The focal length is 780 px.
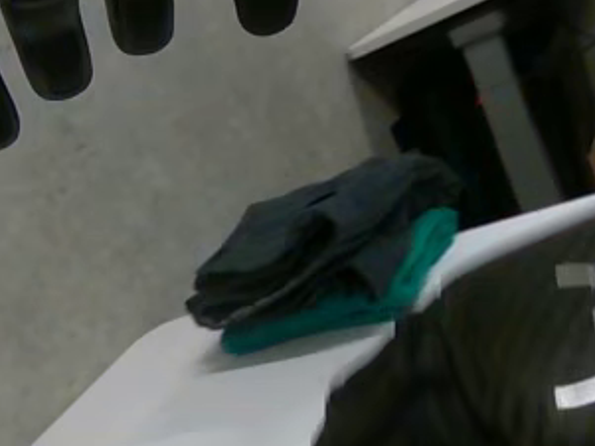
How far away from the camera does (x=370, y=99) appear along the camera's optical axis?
73.40 inches

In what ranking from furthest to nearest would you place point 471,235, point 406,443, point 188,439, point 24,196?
point 24,196, point 471,235, point 188,439, point 406,443

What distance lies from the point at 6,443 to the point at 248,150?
69.9 cm

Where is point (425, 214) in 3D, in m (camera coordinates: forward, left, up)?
(0.728, -0.119, 0.007)

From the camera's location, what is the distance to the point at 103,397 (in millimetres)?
836

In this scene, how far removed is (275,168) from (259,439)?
0.879 meters

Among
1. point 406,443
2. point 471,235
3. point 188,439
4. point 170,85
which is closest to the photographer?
point 406,443

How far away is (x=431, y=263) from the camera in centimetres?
72.0

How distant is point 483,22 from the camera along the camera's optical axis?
5.545 ft

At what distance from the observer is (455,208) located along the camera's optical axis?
77.7 cm

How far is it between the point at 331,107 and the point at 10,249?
934mm

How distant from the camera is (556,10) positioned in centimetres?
183.6

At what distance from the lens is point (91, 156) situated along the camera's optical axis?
102.2cm

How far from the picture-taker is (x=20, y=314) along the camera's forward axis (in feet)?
2.796

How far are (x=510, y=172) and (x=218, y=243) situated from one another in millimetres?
845

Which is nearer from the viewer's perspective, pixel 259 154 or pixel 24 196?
pixel 24 196

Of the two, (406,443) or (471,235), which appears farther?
(471,235)

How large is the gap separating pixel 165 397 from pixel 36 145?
15.02 inches

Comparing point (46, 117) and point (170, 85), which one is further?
point (170, 85)

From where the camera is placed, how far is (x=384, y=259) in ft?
2.095

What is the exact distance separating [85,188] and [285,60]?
26.27 inches

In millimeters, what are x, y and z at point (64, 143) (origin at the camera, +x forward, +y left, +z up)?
(988, 293, 99)

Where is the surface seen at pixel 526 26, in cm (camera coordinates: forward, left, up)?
(178.1, -50.7, 43.1)
